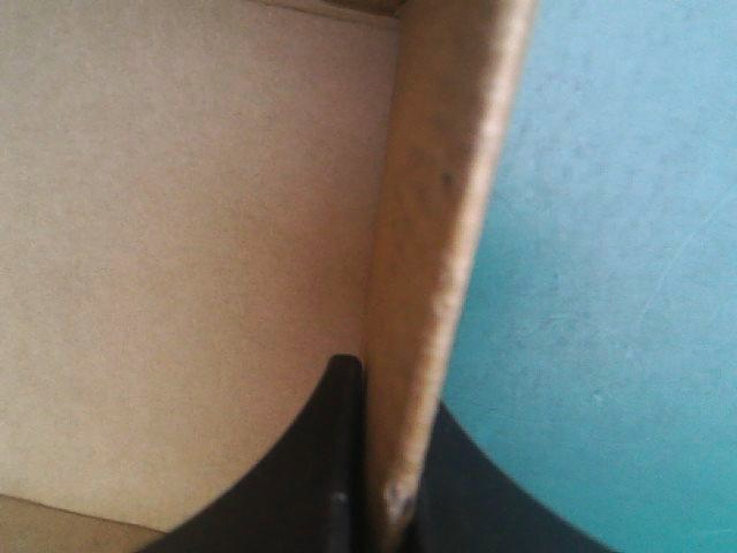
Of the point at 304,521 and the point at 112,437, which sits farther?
the point at 112,437

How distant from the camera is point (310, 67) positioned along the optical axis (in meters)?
0.150

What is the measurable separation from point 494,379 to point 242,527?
0.126 meters

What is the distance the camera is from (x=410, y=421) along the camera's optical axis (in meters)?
0.082

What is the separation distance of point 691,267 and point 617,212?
27mm

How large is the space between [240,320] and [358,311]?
0.117 feet

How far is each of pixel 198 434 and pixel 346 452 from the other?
113 millimetres

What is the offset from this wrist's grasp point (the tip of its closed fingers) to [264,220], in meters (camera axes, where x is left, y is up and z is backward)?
(0.031, 0.040, -0.039)

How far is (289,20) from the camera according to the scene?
0.486ft

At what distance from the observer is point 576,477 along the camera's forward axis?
18.1 cm

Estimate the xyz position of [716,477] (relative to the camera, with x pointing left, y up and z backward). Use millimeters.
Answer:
(-108, -71, -178)

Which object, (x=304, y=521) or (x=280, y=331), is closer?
(x=304, y=521)

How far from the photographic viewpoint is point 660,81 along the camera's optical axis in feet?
0.512

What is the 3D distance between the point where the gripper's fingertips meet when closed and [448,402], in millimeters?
64

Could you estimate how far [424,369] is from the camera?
8.2 cm

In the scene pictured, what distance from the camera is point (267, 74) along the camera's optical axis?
5.97 inches

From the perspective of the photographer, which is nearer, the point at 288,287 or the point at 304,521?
the point at 304,521

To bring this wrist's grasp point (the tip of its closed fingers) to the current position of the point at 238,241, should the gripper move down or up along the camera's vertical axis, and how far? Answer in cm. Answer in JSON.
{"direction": "up", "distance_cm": 3.5}

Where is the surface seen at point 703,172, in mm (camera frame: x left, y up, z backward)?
(-93, 22, -160)

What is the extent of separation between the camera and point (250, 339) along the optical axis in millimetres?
171

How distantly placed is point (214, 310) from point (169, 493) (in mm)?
66

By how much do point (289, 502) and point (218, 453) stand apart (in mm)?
123

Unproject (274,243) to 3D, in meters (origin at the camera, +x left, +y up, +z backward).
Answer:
(0.027, 0.002, -0.163)

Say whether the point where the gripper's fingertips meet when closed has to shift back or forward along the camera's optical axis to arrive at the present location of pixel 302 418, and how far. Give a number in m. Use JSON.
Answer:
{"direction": "back", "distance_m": 0.031}

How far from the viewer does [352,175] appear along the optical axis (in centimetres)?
15.6
